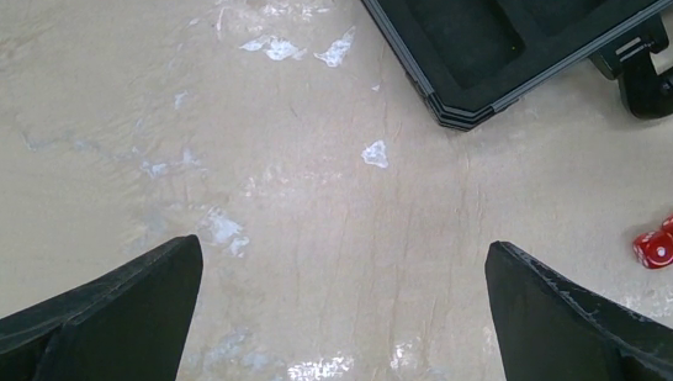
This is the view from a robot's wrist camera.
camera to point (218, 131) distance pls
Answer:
35 centimetres or so.
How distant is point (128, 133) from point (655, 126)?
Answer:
Around 34 centimetres, point to point.
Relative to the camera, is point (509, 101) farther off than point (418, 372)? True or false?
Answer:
False.
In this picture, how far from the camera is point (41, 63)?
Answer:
The depth is 37 centimetres.
